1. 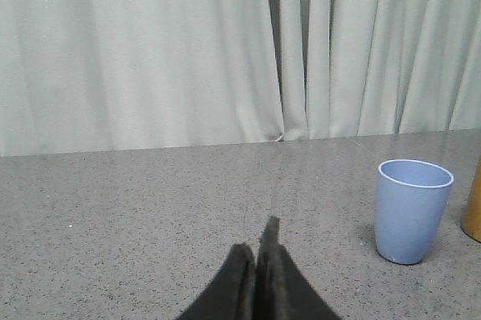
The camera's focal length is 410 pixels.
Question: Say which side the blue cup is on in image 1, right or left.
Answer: right

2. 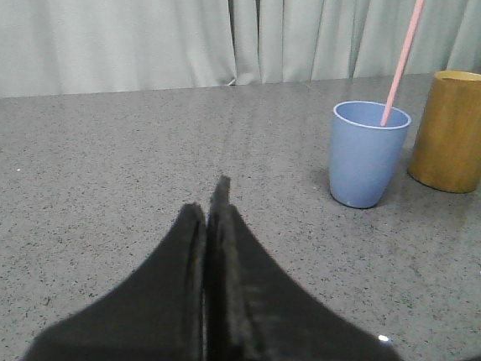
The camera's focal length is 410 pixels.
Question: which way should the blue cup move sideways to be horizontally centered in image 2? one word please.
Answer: left

